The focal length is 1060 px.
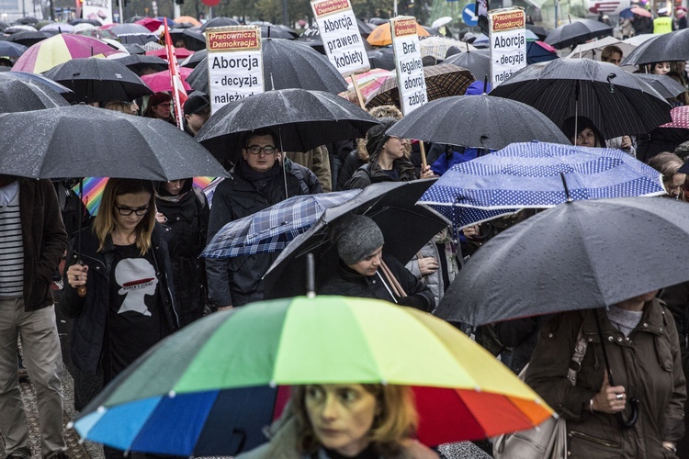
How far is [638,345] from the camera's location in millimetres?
4020

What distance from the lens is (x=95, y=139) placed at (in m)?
4.93

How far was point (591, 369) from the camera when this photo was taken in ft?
13.1

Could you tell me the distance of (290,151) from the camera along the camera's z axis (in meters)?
7.33

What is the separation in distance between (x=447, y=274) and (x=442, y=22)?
23260 millimetres

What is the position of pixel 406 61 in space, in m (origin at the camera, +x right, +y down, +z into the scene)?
(0.53, -1.44, 9.10)

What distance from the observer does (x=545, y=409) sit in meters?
2.70

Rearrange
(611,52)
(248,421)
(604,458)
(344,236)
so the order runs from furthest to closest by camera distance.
(611,52) > (344,236) > (604,458) > (248,421)

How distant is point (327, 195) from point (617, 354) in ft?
6.17

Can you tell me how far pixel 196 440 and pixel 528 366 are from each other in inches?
62.1

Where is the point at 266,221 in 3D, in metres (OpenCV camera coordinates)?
(-0.39, -0.04, 5.27)

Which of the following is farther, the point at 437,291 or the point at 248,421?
the point at 437,291

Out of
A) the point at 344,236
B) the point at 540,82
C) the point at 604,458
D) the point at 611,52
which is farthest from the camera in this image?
the point at 611,52

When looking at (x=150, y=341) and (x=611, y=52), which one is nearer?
(x=150, y=341)

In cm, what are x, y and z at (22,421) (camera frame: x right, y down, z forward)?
(-182, 109, 601)

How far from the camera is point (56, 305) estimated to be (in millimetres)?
10078

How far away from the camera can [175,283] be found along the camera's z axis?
684 centimetres

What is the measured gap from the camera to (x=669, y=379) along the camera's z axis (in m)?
4.05

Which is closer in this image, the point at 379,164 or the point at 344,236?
the point at 344,236

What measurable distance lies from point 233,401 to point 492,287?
1004mm

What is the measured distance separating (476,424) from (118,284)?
283 cm

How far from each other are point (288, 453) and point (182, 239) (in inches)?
167

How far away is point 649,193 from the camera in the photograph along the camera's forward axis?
16.5 feet
